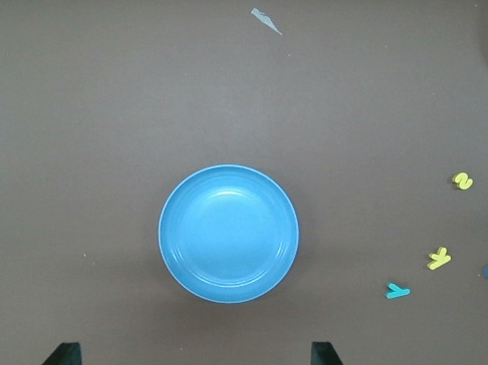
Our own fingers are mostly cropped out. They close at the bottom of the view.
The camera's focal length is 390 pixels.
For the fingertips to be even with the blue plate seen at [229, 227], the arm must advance 40.0 cm.
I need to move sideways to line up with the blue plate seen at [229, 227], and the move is 2.0 cm to the right.
